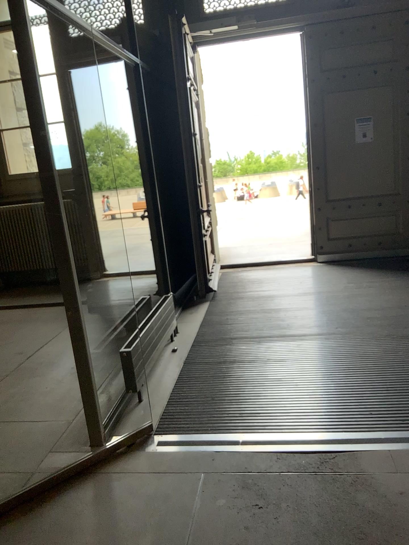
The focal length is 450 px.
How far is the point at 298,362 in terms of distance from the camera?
325 cm

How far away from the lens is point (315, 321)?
399 centimetres

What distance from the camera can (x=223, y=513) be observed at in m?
1.93

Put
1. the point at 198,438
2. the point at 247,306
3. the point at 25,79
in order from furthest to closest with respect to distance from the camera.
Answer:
the point at 247,306, the point at 198,438, the point at 25,79

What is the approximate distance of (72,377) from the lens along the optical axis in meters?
3.43

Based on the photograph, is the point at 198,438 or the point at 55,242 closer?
the point at 55,242

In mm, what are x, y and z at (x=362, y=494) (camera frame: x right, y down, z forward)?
(674, 960, 1956)

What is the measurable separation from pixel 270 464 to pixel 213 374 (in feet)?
3.51

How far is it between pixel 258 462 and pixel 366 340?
1629mm

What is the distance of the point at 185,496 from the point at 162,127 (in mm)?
3392

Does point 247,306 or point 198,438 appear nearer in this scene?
point 198,438

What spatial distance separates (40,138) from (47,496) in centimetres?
170

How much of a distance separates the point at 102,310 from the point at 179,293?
82 cm

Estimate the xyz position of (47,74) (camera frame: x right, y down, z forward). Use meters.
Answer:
(-0.75, -0.93, 2.15)

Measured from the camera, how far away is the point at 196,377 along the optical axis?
3213 mm

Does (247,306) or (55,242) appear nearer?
(55,242)

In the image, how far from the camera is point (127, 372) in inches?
120

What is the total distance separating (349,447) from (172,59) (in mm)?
3748

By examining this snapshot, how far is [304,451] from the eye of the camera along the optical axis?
7.43 ft

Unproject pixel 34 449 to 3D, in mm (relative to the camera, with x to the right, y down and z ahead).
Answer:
(-960, 1000, 2549)

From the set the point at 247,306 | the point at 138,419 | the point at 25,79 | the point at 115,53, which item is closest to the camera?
the point at 25,79

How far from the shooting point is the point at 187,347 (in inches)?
148

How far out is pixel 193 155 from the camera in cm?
473
